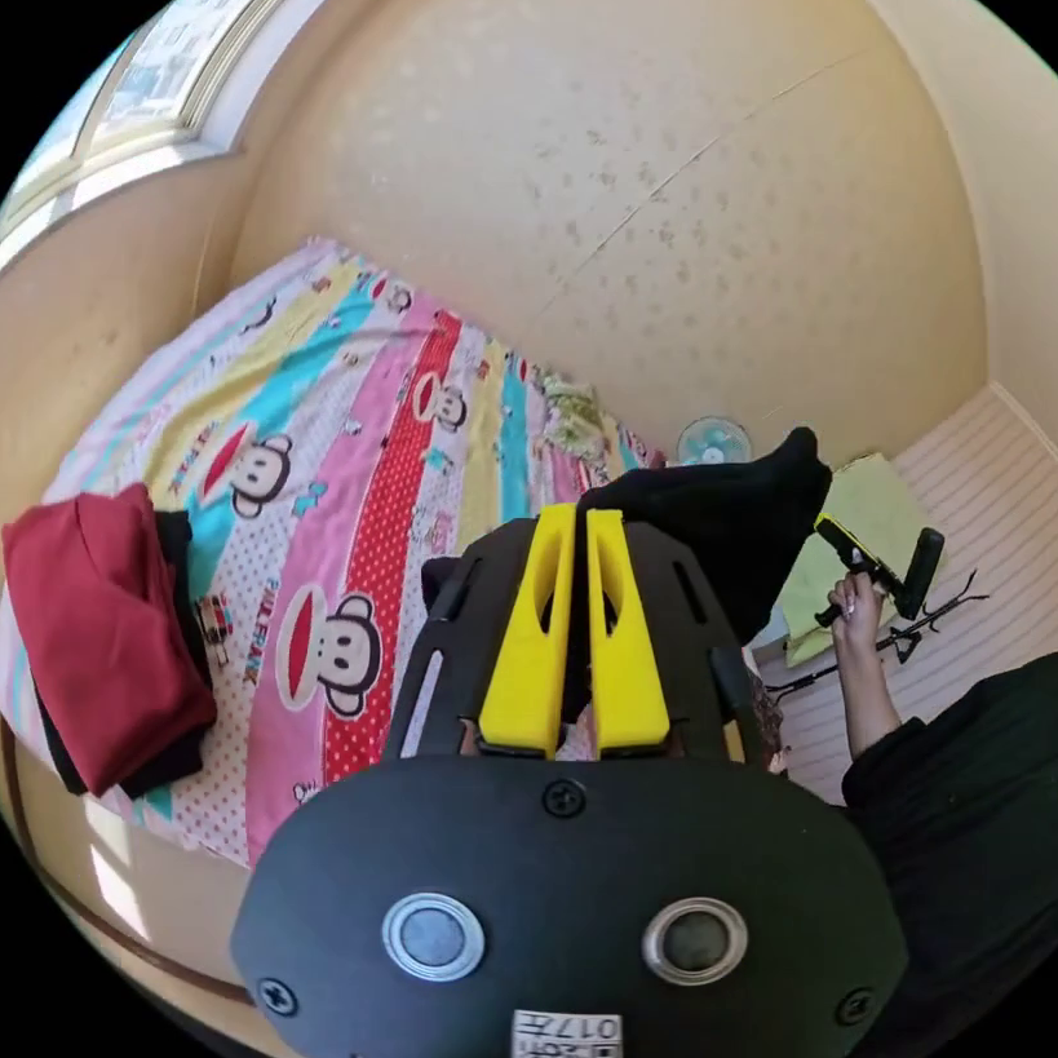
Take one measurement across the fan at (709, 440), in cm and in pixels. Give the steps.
Physical size ≈ 28.6 cm
Edges: (679, 442), (749, 438)
Apparent size = sqrt((749 - 679)^2 + (442 - 438)^2) = 70 px
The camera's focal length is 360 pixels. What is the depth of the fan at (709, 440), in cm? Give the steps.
Depth = focal length * physical size / apparent size = 360 * 28.6 / 70 = 147.1 cm
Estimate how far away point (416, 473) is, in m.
0.681
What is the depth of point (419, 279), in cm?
100.1
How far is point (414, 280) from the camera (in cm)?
100.2
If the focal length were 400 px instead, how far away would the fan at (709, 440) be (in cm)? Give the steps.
Depth = focal length * physical size / apparent size = 400 * 28.6 / 70 = 163.4 cm
